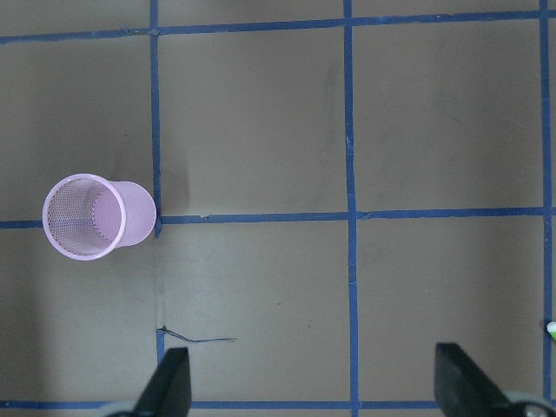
I'd like to know which is nearer the camera: the spot at pixel column 453, row 378 or the cup @ column 97, row 215.
spot at pixel column 453, row 378
Find out if the spot at pixel column 301, row 197 is farther than 23cm from the camera
Return a boolean.
true
What's the camera's distance to the spot at pixel column 96, row 216? Answer in centimeters. Digits only.
51.3
i need the depth for the spot at pixel column 151, row 179
Answer in centimeters. Digits only.
51.5
How far away from the viewer does the spot at pixel column 402, row 308 sit? Answer in centimeters. Digits only.
50.6
Along the viewing direction, how far away is the spot at pixel column 283, row 400? Answer in centimeters. Digits only.
51.8
